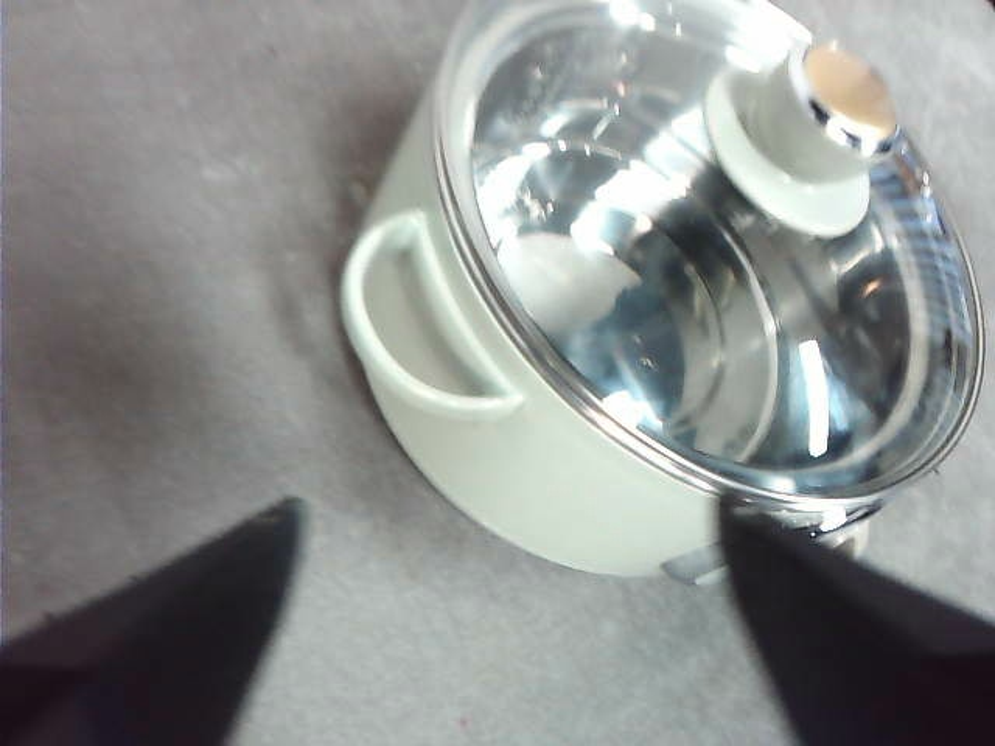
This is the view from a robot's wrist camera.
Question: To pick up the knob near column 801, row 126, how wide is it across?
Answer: 5.4 cm

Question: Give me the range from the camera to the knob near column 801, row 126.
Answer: 21.2 cm

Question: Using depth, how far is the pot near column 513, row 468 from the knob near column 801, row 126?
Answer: 14.1 cm

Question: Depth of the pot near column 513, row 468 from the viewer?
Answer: 24.4 cm

